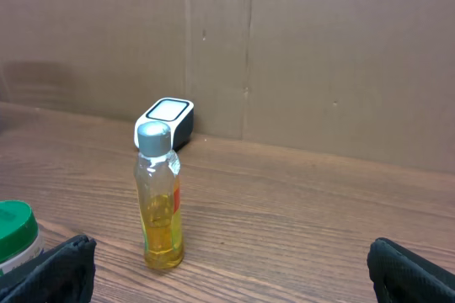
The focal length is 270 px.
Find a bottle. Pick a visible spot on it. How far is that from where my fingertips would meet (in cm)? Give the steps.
Where the fingertips would meet: at (237, 250), depth ≈ 9.5 cm
Bottle: at (158, 198), depth ≈ 27.2 cm
Forward = object depth − fingertip depth = 27.2 − 9.5 = 17.7 cm
Right of the fingertips ≈ -7.9 cm
Down from the fingertips ≈ 1.3 cm
Straight-line distance = √(forward² + right² + down²) = √(17.7² + (-7.9)² + 1.3²) = 19.4 cm
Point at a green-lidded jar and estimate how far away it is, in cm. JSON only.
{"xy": [2, 240], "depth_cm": 22.6}
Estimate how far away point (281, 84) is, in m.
0.586
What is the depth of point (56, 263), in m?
0.075
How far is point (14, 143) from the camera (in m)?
0.573
